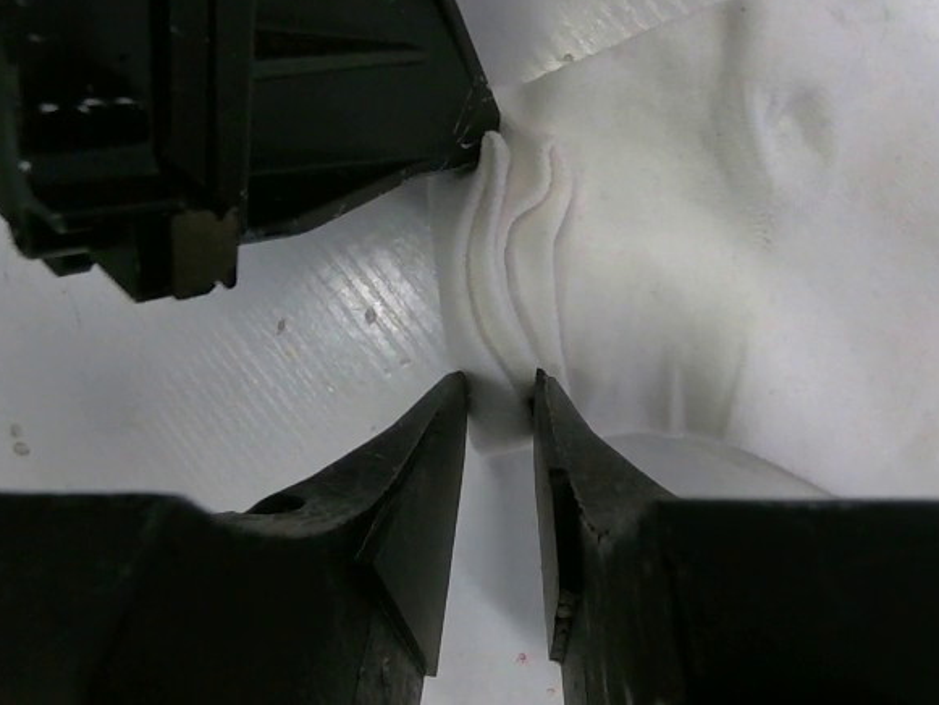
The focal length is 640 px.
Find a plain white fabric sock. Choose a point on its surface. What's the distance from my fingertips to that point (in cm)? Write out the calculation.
Where the fingertips would meet: pixel (498, 392), depth ≈ 14.9 cm
Plain white fabric sock: pixel (742, 223), depth ≈ 15.1 cm
Ahead = object depth - fingertip depth = 15.1 - 14.9 = 0.2 cm
Right of the fingertips ≈ 5.8 cm
Down from the fingertips ≈ -4.0 cm
Total distance = sqrt(ahead^2 + right^2 + down^2) = sqrt(0.2^2 + 5.8^2 + (-4.0)^2) = 7.0 cm
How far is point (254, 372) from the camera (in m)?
0.167
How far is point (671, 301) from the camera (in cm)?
15.3
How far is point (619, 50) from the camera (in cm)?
15.0
